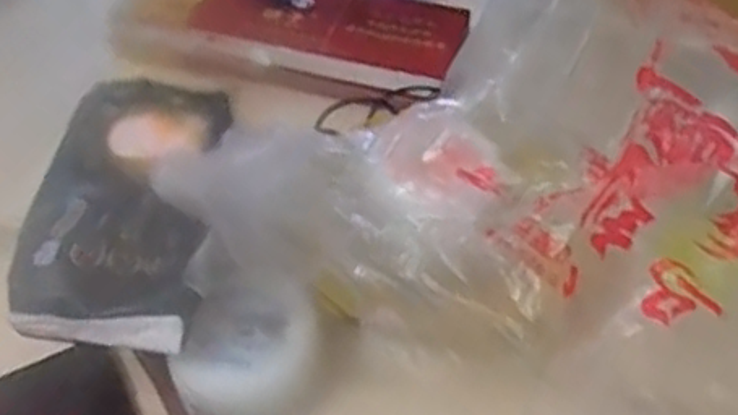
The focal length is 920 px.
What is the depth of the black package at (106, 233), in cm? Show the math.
Edges: (143, 79), (92, 344)
Actual size ≈ 16.3 cm
Apparent size = √((143 - 92)² + (344 - 79)²) = 270 px
Distance from the camera = focal length · actual size / apparent size = 920 · 16.3 / 270 = 55.5 cm
